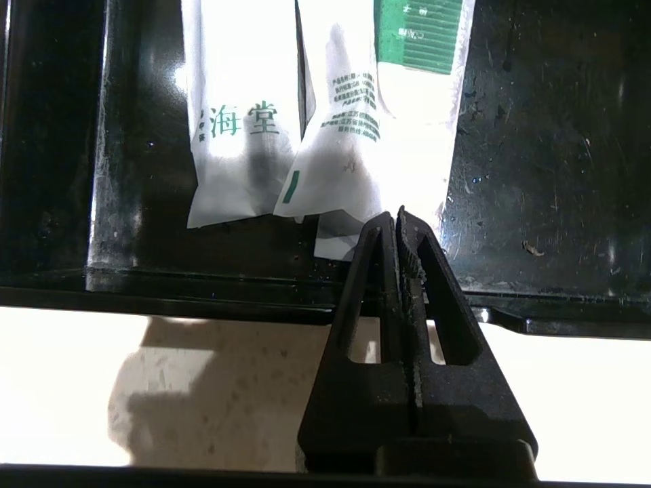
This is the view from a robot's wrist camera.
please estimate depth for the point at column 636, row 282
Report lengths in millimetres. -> 174 millimetres
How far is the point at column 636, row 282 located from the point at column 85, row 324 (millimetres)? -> 217 millimetres
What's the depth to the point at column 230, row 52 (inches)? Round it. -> 6 inches
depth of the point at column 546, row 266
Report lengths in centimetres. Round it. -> 17 centimetres
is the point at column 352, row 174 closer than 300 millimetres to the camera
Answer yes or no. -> yes
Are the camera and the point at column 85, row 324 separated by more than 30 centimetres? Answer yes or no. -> no
